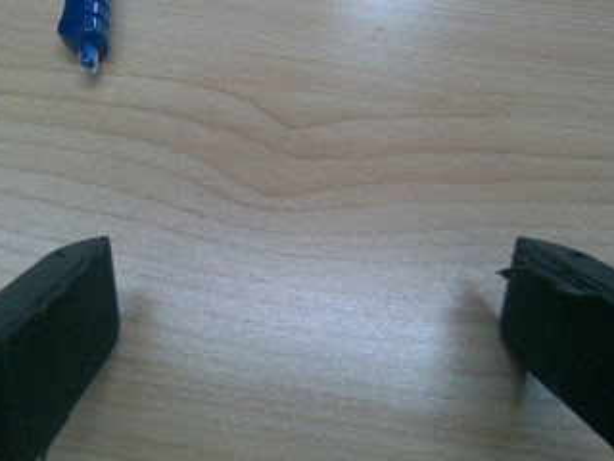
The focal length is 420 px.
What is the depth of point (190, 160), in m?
0.12
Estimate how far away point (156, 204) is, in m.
0.12
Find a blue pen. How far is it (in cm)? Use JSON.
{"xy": [79, 29], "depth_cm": 13.4}
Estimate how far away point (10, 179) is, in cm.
11.9
